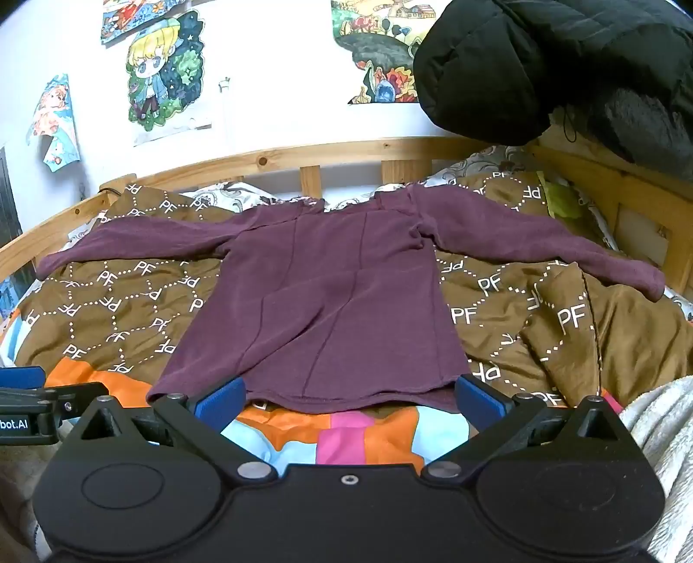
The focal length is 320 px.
Which one is closer up, the spot at (243, 114) or the spot at (607, 243)?
(A) the spot at (607, 243)
(B) the spot at (243, 114)

(A) the spot at (607, 243)

What's the z-distance of the spot at (489, 311) from the camera?
(A) 37.4 centimetres
(B) 4.6 centimetres
(C) 18.6 centimetres
(D) 9.3 centimetres

(A) 37.4 centimetres

Hey, which is nearer the camera, the shirt near (320, 304) or the spot at (563, 345)?
(A) the shirt near (320, 304)
(B) the spot at (563, 345)

(B) the spot at (563, 345)

Which is closer: the spot at (277, 278), the spot at (561, 369)?
(A) the spot at (561, 369)
(B) the spot at (277, 278)

(A) the spot at (561, 369)

How far is the spot at (607, 243) away from the shirt near (320, 304)?
(A) 13.3 centimetres
(B) 24.9 centimetres
(C) 7.1 centimetres
(D) 46.6 centimetres

(D) 46.6 centimetres

What's the depth to the spot at (554, 169)?
(A) 54.0 centimetres
(B) 117.8 centimetres

(A) 54.0 centimetres

